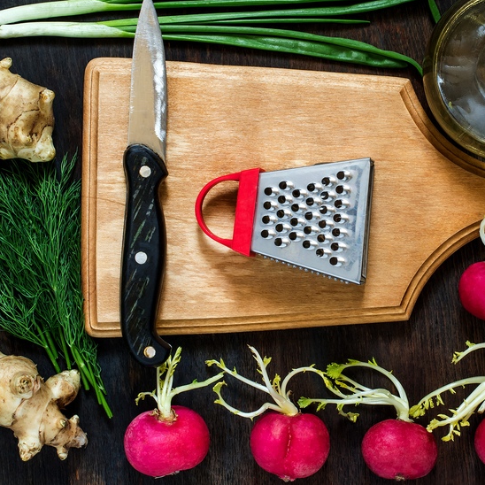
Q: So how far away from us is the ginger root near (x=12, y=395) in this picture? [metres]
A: 0.353 m.
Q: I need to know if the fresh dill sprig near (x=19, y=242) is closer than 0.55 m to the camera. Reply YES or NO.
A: YES.
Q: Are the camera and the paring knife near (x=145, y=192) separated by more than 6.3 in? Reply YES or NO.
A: YES.
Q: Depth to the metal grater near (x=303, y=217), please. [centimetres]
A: 35.8 cm.
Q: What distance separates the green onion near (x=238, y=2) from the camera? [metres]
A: 0.374 m.
